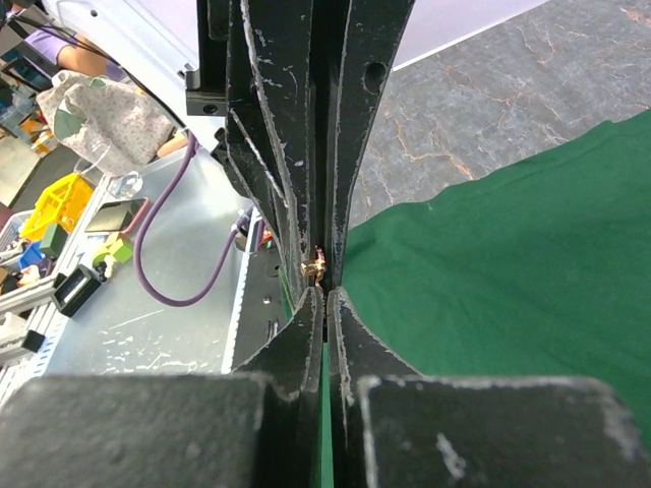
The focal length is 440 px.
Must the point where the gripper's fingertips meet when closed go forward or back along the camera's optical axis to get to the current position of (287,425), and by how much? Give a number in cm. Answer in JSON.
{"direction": "back", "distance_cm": 10.4}

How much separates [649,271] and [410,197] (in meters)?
0.232

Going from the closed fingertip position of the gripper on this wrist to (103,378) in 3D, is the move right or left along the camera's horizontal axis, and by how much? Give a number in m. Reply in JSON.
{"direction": "left", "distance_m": 0.018}

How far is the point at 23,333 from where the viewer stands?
67.7 cm

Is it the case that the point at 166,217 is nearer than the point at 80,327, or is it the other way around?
the point at 80,327

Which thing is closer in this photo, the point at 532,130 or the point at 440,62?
the point at 532,130

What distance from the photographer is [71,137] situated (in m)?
0.807

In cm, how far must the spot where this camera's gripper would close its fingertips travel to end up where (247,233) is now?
45.1

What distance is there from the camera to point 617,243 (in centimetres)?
33.9

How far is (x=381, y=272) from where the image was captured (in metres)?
0.438

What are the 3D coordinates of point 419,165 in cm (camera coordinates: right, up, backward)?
(10.9, 9.1, -50.6)

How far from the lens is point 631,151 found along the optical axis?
0.378m

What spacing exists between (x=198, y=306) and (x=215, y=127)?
22.9cm

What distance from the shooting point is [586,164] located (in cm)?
39.4

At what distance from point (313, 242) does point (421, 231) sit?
308mm

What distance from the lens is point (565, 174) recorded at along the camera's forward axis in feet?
1.311

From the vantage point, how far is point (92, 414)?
3.3 centimetres

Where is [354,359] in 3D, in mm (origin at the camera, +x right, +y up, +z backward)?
(6, -22, -84)

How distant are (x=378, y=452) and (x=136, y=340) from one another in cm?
60.2

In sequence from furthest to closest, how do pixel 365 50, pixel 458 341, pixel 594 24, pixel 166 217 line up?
1. pixel 166 217
2. pixel 594 24
3. pixel 458 341
4. pixel 365 50

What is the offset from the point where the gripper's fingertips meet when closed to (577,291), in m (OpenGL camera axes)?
(0.193, -0.019, -0.184)

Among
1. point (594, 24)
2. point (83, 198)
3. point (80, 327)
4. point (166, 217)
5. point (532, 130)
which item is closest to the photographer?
point (532, 130)

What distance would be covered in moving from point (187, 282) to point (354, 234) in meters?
0.250

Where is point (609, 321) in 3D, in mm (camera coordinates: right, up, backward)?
(203, -56, -309)

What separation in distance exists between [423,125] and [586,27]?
8.41 inches

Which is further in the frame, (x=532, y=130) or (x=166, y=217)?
(x=166, y=217)

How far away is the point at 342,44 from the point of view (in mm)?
131
